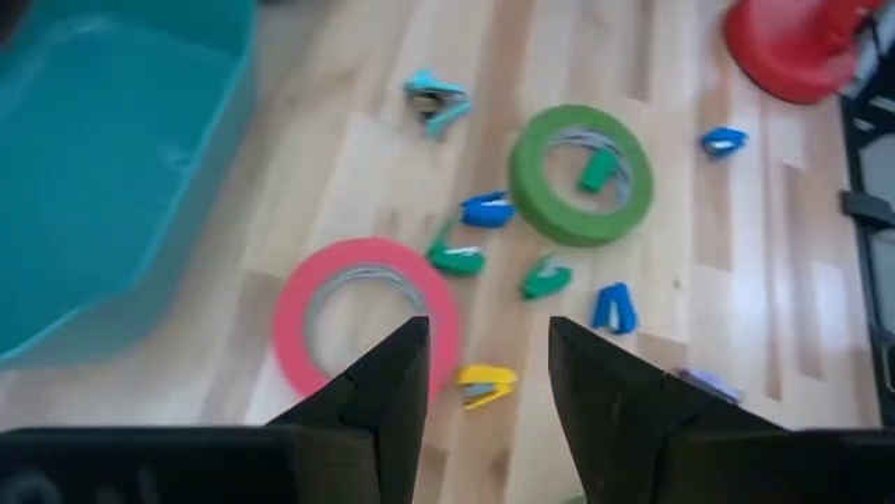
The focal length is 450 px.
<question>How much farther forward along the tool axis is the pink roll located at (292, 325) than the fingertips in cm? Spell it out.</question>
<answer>Fifteen centimetres.</answer>
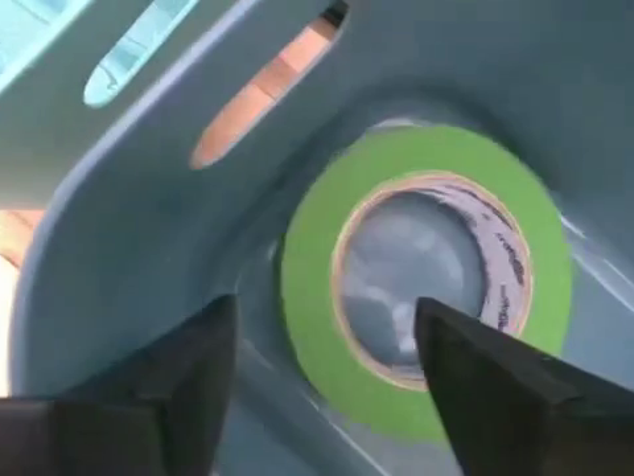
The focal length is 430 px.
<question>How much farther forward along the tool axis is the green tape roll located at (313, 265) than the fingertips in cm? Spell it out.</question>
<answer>Five centimetres.</answer>
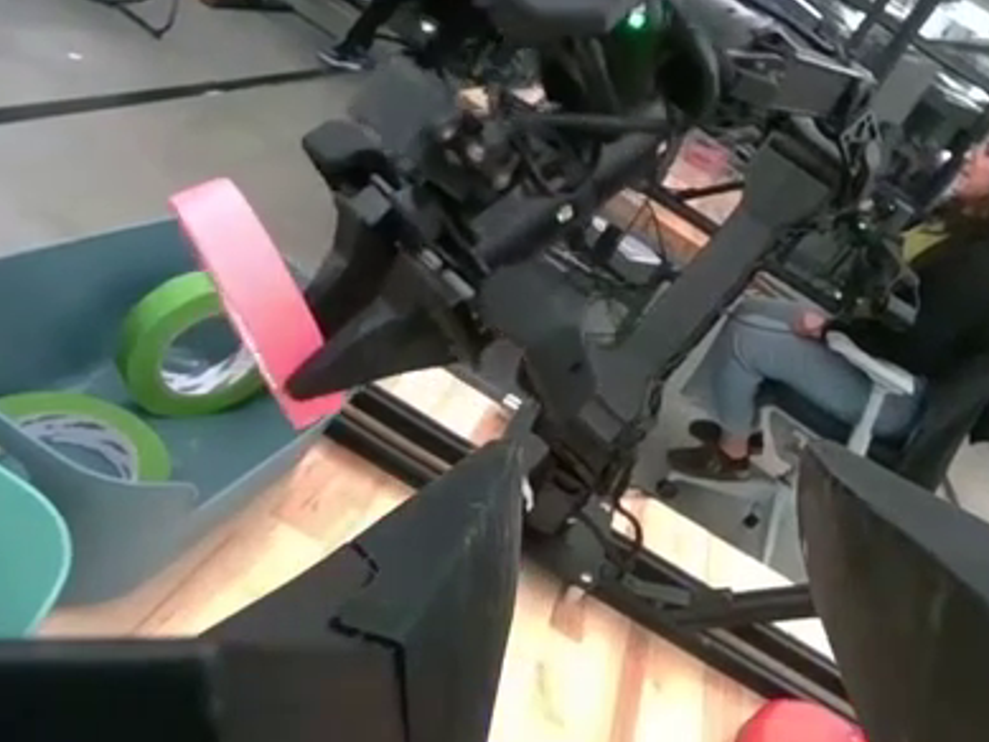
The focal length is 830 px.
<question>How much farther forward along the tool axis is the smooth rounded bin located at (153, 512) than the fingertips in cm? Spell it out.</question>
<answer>Twenty-six centimetres.</answer>
